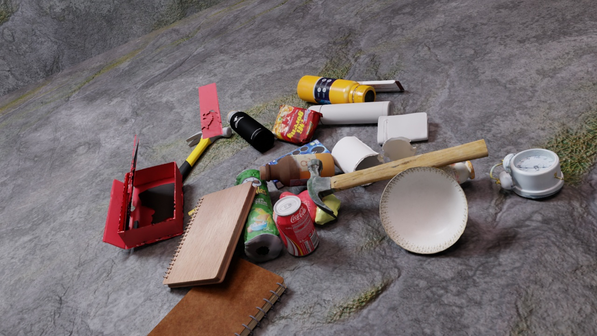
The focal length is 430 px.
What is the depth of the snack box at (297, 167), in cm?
100.8
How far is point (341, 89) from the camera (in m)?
1.149
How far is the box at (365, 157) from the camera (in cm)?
89.7
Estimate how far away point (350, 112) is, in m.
1.070
